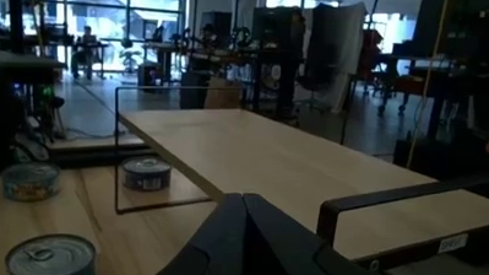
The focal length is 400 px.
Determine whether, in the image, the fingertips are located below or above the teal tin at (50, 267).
above
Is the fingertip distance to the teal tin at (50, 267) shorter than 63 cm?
yep
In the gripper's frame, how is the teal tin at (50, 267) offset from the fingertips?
15.6 cm left, 18.7 cm down, 21.4 cm forward
